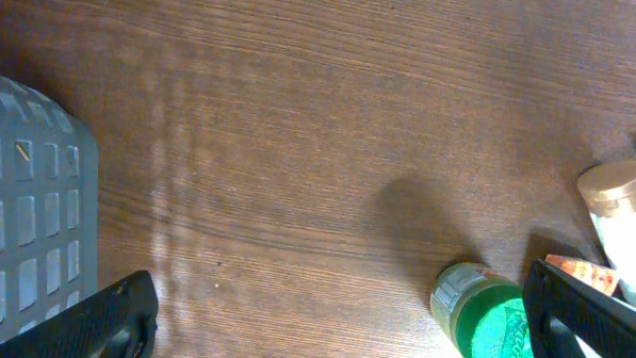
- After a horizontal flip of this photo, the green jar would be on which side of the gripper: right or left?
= left
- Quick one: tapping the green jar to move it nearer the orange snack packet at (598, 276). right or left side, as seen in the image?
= left
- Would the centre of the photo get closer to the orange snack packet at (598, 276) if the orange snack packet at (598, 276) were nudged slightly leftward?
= yes
